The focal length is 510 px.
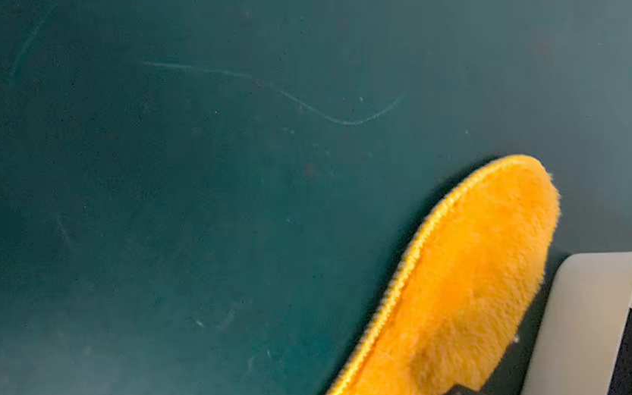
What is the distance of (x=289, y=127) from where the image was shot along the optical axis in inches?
6.71

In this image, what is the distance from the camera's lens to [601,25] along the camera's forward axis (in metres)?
0.29

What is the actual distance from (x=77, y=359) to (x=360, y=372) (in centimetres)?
10.4

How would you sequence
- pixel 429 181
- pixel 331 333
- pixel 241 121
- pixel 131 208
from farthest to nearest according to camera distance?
pixel 429 181 > pixel 331 333 > pixel 241 121 > pixel 131 208

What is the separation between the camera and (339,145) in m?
0.18

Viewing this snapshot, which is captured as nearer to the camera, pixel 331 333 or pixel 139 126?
pixel 139 126

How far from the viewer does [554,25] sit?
0.26 metres

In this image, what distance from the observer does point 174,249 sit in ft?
0.48

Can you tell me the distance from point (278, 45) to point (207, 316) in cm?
8.4

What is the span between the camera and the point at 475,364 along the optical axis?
0.755 feet

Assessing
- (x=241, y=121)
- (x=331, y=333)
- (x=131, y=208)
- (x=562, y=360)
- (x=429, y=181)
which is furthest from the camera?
(x=562, y=360)

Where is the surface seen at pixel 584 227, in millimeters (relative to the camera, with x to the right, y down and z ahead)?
(147, 17, 291)

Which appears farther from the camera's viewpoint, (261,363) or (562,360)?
(562,360)

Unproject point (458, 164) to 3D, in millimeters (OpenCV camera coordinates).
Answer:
(60, -12, 224)

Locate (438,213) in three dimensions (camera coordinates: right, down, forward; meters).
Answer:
(0.049, 0.007, 0.211)

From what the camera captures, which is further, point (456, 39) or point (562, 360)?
point (562, 360)

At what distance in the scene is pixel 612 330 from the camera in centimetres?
24.1

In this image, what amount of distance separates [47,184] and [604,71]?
0.28m

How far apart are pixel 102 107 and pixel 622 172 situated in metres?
0.30

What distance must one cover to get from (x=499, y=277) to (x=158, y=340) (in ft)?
0.52

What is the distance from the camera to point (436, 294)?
0.21 metres

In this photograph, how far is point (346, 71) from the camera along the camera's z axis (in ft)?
0.60

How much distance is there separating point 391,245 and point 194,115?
0.09 metres
